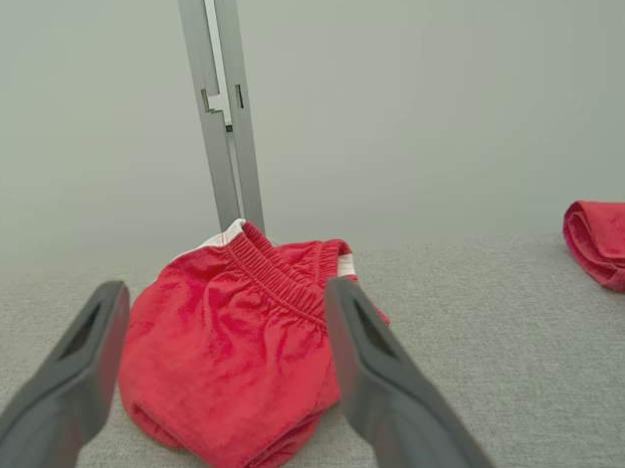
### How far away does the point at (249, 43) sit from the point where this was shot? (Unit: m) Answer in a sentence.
The distance from the camera to the point at (249, 43) is 0.72 meters.

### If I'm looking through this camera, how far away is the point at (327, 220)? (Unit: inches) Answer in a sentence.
The distance between the lens and the point at (327, 220) is 33 inches.

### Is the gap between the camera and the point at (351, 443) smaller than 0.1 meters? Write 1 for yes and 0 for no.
0

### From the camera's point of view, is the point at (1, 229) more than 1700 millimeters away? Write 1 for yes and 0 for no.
0

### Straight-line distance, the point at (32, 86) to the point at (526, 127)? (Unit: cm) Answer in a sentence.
The 3D distance between the point at (32, 86) and the point at (526, 127) comes to 76 centimeters.

